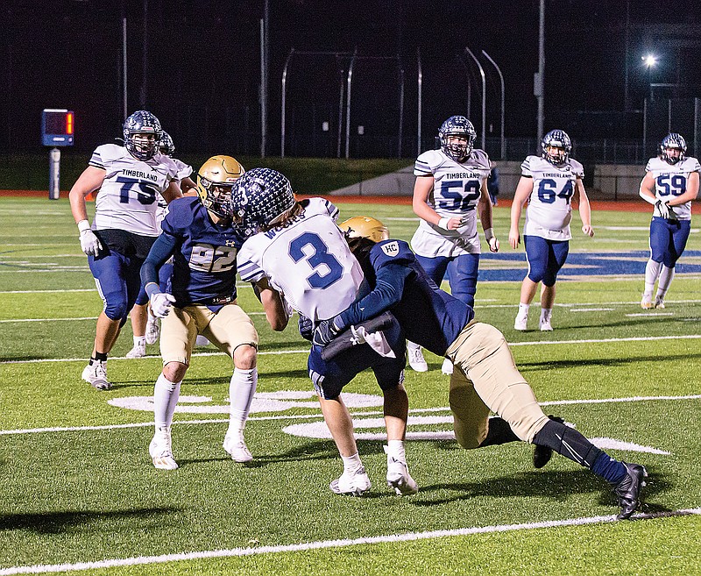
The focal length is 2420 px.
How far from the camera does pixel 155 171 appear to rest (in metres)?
17.0

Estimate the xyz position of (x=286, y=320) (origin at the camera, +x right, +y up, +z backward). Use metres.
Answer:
(-0.30, -0.15, -11.29)

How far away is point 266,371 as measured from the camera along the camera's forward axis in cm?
1795

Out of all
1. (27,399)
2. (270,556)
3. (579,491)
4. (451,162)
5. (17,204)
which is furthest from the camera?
(17,204)

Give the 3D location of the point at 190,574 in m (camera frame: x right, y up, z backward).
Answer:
(-0.56, -1.01, -8.50)

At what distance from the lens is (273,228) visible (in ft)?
32.9

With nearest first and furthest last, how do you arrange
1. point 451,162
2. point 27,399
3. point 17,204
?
point 27,399
point 451,162
point 17,204

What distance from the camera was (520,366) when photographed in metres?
18.3

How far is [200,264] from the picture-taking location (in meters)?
12.6

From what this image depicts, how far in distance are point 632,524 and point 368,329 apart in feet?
4.38

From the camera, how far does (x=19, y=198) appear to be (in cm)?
7706

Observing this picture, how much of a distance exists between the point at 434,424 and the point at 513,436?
10.5 ft

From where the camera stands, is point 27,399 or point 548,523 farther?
point 27,399

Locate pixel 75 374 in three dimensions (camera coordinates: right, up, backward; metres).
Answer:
(-1.97, -0.62, -17.33)

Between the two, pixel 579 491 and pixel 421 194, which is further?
pixel 421 194

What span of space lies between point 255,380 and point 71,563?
3.37 meters

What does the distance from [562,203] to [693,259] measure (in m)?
16.0

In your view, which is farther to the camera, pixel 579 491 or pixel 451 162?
pixel 451 162

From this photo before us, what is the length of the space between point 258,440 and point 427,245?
5.34 meters

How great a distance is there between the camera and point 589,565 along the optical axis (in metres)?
8.73

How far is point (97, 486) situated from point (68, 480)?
0.91 feet

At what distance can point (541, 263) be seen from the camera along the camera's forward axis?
21953mm

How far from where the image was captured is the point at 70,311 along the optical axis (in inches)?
977
